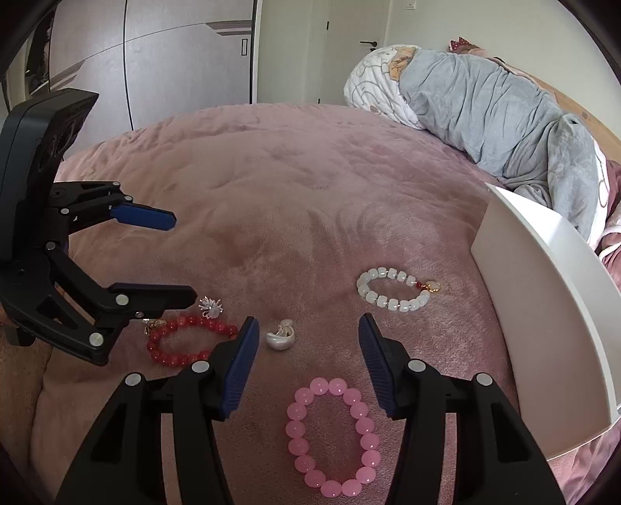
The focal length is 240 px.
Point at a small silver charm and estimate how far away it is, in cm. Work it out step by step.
Pixel: (281, 340)
Edges: (265, 338), (294, 332)
Apparent size = √((294 - 265)² + (338 - 332)²) = 30 px
Actual size ≈ 2.2 cm
Depth = focal length × actual size / apparent size = 240 × 2.2 / 30 = 17.6 cm
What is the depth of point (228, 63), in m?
1.18
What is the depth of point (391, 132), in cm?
63.4
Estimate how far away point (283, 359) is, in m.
0.16
